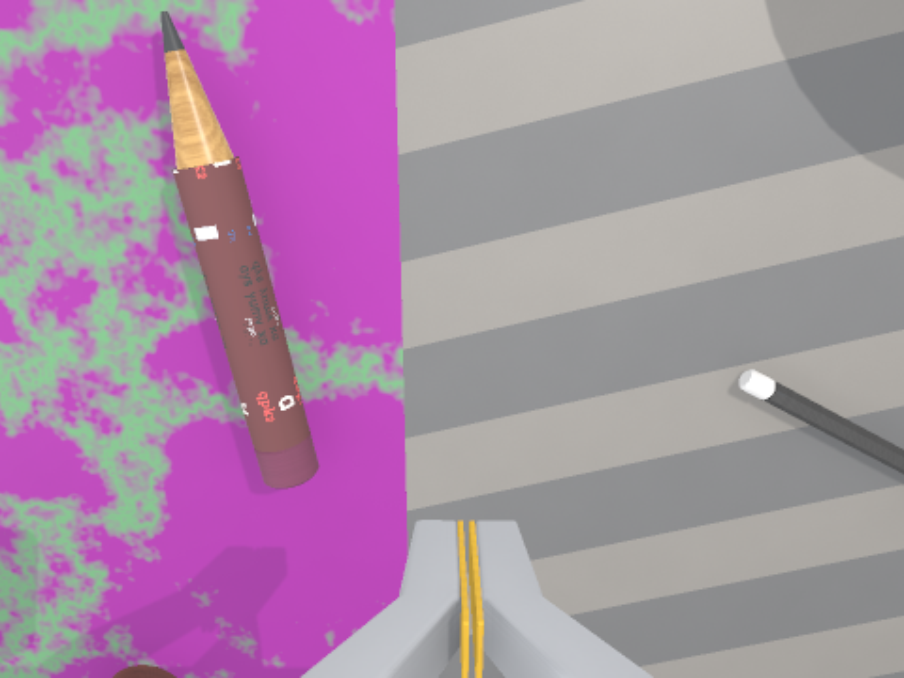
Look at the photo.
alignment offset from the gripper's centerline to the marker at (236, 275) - 6cm left, 3cm up
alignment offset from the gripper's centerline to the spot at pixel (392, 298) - 2cm left, 2cm up
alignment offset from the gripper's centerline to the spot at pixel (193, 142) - 7cm left, 6cm up
